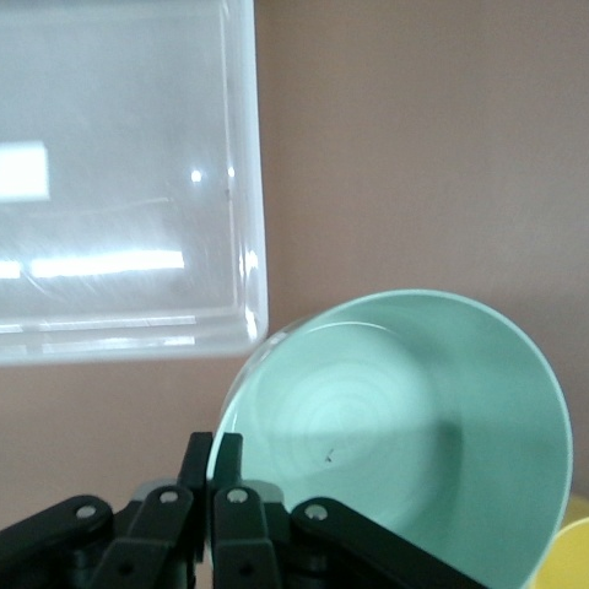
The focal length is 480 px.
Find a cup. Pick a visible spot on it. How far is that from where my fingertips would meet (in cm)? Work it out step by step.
Where the fingertips would meet: pixel (214, 479), depth ≈ 16.4 cm
Cup: pixel (408, 405), depth ≈ 19.0 cm
Ahead = object depth - fingertip depth = 19.0 - 16.4 = 2.6 cm
Right of the fingertips ≈ 7.6 cm
Down from the fingertips ≈ -2.0 cm
Straight-line distance = sqrt(ahead^2 + right^2 + down^2) = sqrt(2.6^2 + 7.6^2 + (-2.0)^2) = 8.3 cm
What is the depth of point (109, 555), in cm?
8.9
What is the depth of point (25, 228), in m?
0.33
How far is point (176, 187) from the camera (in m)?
0.32
